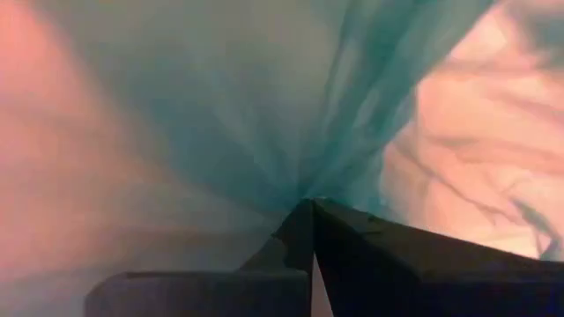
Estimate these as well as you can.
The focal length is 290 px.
Input: What distance is the spot at pixel (290,251) from the camera at, in centimetres?
Output: The spot at pixel (290,251) sits about 6.7 cm away.
Input: How far is the spot at pixel (337,232) from where the picture was taken, in centimetres?
Output: Looks like 7.7 cm.
Input: How far does the spot at pixel (275,304) lie from the point of view of this shot, in centimetres?
Output: Approximately 3.6 cm.
Input: Is it the spot at pixel (293,224) or the spot at pixel (122,285) that's closer to the camera?
Output: The spot at pixel (122,285) is nearer the lens.
Input: Distance from the spot at pixel (293,224) to the spot at pixel (337,232), in centimetres?
Output: Approximately 1.3 cm.
Input: The spot at pixel (370,249) is how far from the camera, in centimetres?
Output: Roughly 6.6 cm.
